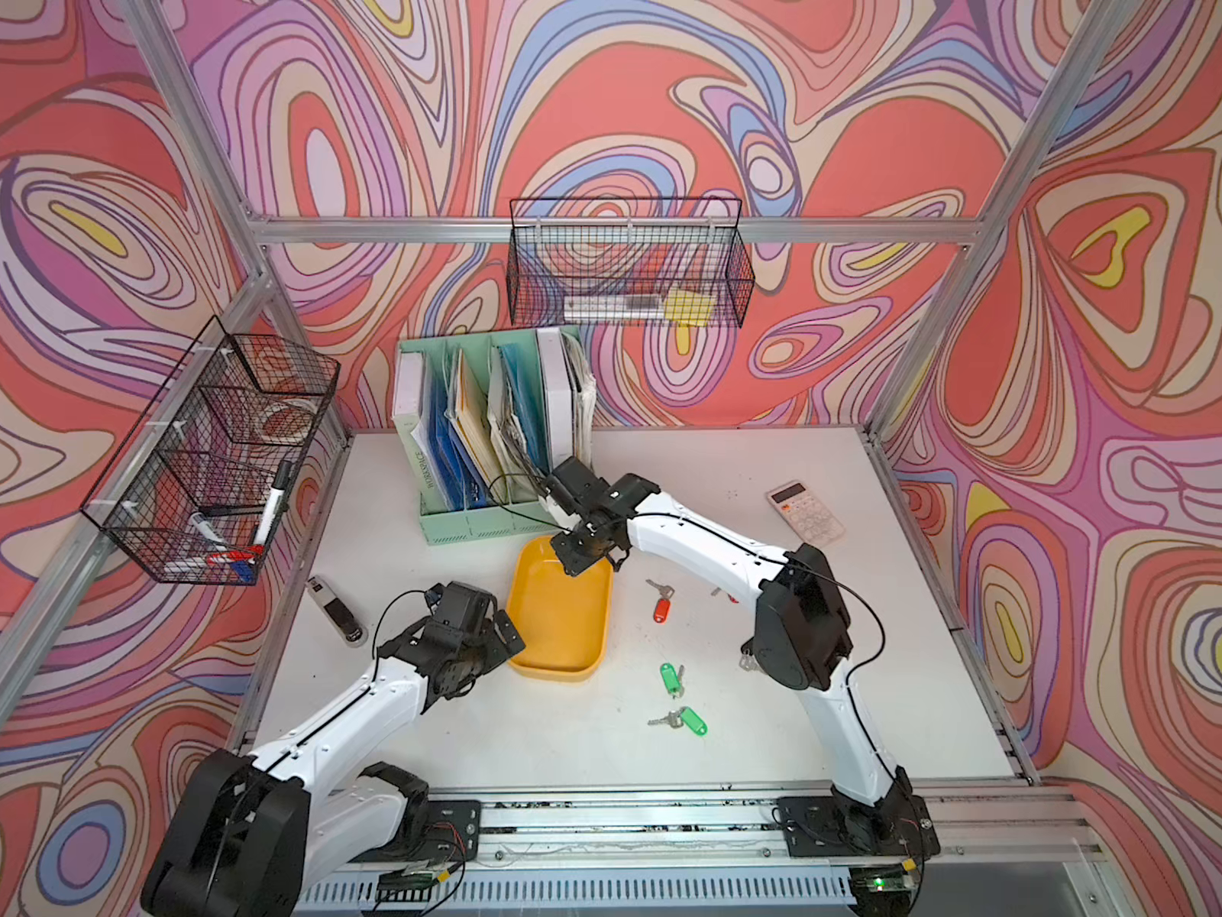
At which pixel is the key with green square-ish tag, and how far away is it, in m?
(685, 716), 0.847 m
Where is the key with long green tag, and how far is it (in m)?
(673, 678), 0.889 m
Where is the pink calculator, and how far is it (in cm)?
(798, 500), 108.8 cm
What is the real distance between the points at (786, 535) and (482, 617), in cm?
62.1
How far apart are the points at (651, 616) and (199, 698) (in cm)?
69.3
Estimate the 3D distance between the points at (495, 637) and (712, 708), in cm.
35.2
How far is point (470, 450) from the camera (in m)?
0.966
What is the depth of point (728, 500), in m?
1.115
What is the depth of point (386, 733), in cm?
55.4
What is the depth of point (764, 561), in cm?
56.8
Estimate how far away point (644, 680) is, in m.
0.887
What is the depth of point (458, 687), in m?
0.784
